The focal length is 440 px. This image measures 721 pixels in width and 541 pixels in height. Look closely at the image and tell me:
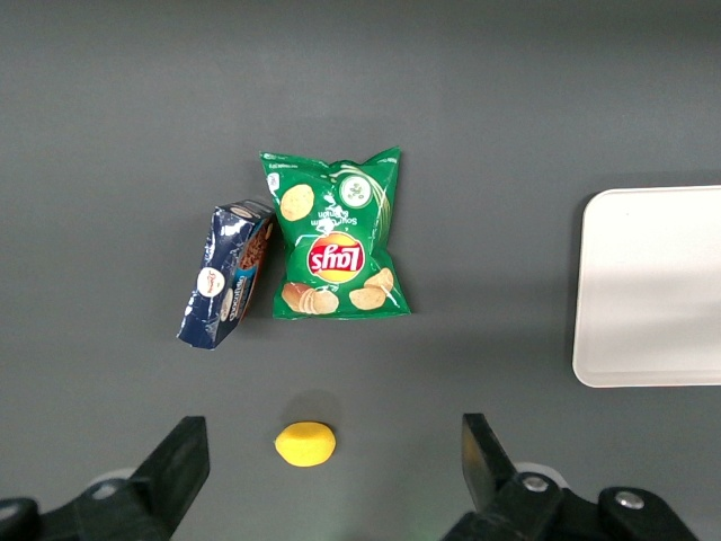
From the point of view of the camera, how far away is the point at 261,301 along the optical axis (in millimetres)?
568

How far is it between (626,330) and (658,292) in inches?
2.43

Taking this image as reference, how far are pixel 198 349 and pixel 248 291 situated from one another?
139mm

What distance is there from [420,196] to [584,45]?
24.7 cm

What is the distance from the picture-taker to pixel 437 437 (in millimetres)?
611

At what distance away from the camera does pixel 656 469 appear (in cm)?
62.0

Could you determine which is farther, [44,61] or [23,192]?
[23,192]

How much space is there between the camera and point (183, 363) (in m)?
0.586

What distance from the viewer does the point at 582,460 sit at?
618mm

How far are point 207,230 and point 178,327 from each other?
13.9 centimetres

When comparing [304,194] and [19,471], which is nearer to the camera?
[304,194]

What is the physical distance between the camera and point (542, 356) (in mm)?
579

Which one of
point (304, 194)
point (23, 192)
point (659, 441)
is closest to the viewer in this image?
point (304, 194)

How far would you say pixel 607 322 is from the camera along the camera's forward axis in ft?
1.850

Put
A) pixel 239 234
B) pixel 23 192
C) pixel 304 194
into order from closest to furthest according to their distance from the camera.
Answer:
pixel 239 234
pixel 304 194
pixel 23 192

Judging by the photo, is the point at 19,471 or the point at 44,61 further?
the point at 19,471

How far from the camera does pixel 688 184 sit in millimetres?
525

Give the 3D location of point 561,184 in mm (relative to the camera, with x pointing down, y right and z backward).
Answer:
(-111, 240, -527)

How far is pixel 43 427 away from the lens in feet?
2.009

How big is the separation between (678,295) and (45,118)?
0.809m

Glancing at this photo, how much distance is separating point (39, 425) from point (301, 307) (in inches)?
17.00

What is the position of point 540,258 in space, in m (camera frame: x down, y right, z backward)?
(-0.022, 0.222, -0.548)

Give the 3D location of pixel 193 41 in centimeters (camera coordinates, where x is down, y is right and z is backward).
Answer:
(-26.7, -19.4, -49.3)
